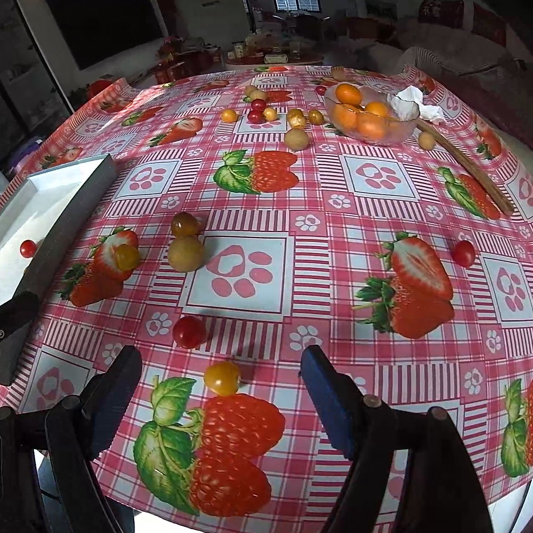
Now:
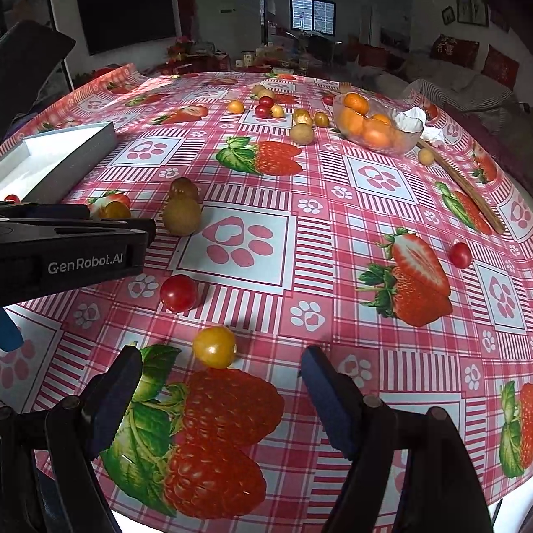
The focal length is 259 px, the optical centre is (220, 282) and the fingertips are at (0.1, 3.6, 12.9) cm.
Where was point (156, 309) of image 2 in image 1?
[172, 345]
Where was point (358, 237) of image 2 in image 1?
[356, 251]
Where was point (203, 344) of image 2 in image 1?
[211, 379]
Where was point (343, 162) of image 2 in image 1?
[340, 164]
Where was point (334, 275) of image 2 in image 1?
[331, 296]
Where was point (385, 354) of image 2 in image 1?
[380, 370]
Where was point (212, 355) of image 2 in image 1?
[219, 387]
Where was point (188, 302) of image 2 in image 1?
[197, 340]
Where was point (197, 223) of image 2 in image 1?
[200, 258]
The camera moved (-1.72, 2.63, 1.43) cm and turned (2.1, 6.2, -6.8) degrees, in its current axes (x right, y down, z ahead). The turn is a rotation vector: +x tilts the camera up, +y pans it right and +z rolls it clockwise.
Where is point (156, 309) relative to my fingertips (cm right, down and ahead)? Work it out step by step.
Same point in image 1: (172, 345)
Lens distortion: small
Without the rotation = (172, 345) rotated by (-2.1, -6.2, 6.8) degrees = (134, 349)
Shift in y = 349 - 309 = 40 px
Pixels from centre = 349 - 282 = 67 px
Depth = (focal length · move down - pixels from centre · move ahead) / shift = (259 · 2.63 - 67 · 1.43) / 40 = (681.17 - 95.81) / 40 = 585.36 / 40 = 14.6 cm
Right of the camera = (x - centre x) · depth / focal length = (156 - 220) · 14.6 / 259 = -3.6 cm
Down from the camera = (y - centre y) · depth / focal length = (309 - 282) · 14.6 / 259 = 1.5 cm
Offset = (right, down, depth) - fingertips = (-3.6, 1.5, 14.6) - (0.1, 3.6, 12.9) = (-3.7, -2.1, 1.7) cm
Between the fingers? no
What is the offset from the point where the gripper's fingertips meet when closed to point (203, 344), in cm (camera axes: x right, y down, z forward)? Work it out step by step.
Same point in image 1: (211, 379)
Lens distortion: too large to triangulate
Estimated depth ≈ 11.3 cm
Right of the camera = (x - centre x) · depth / focal length = (203 - 220) · 11.3 / 259 = -0.7 cm
Down from the camera = (y - centre y) · depth / focal length = (344 - 282) · 11.3 / 259 = 2.7 cm
Offset = (right, down, depth) - fingertips = (-0.7, 2.7, 11.3) - (0.1, 3.6, 12.9) = (-0.8, -0.9, -1.6) cm
Between the fingers? maybe
